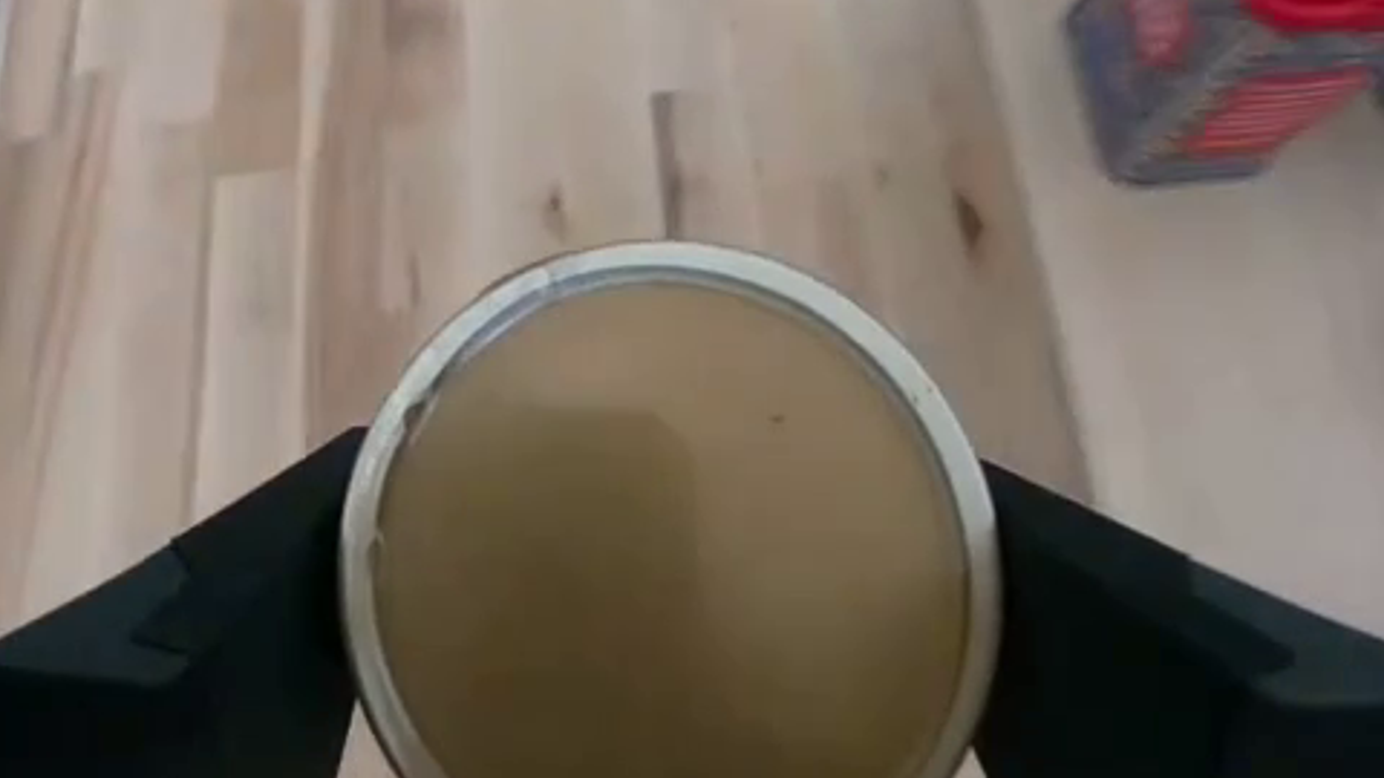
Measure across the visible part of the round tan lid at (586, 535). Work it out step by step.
Physical size: about 5.8 cm
Endpoints: (344, 535), (990, 535)
Size in pixels = 990 - 344 = 646 px
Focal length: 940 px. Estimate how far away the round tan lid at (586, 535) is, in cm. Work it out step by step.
Distance = focal length * physical size / size in pixels = 940 * 5.8 / 646 = 8.4 cm
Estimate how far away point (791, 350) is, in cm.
8.6
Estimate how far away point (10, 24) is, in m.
0.52
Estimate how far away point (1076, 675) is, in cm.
7.4
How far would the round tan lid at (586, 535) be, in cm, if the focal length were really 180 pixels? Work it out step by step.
Distance = focal length * physical size / size in pixels = 180 * 5.8 / 646 = 1.6 cm
